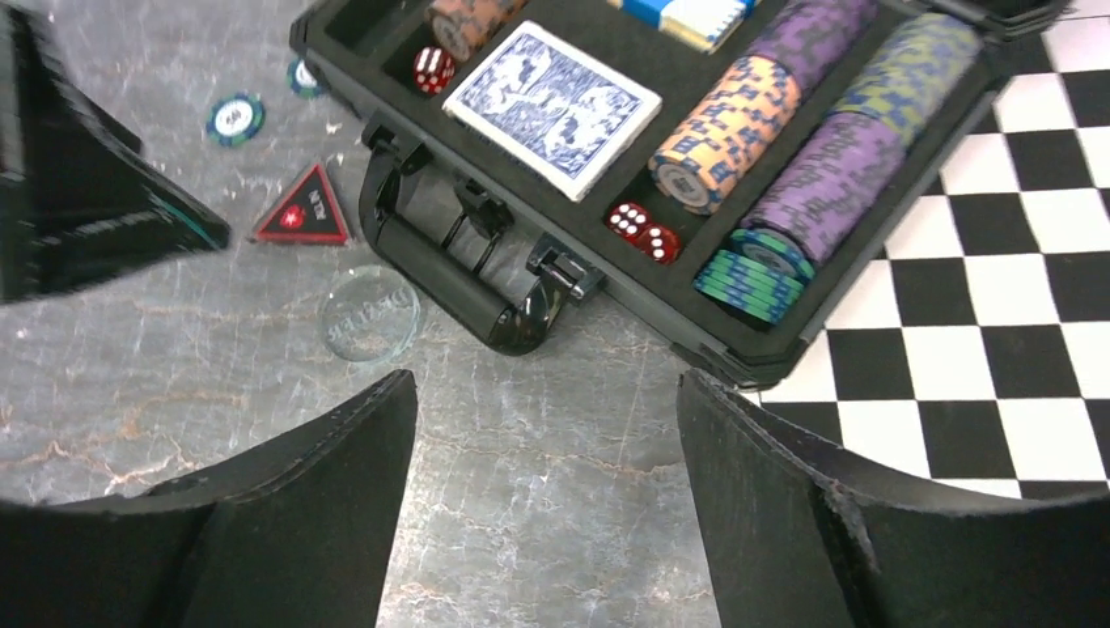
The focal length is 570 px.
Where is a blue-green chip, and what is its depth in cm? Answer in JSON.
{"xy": [237, 118], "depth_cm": 37.5}
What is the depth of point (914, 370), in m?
0.277
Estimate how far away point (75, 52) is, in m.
0.415
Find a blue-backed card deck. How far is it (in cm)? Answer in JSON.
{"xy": [545, 101], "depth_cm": 28.0}
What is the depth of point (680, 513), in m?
0.271
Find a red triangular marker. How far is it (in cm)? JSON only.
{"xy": [303, 221], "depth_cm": 33.8}
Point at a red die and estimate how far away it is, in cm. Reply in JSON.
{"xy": [433, 66], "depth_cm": 31.0}
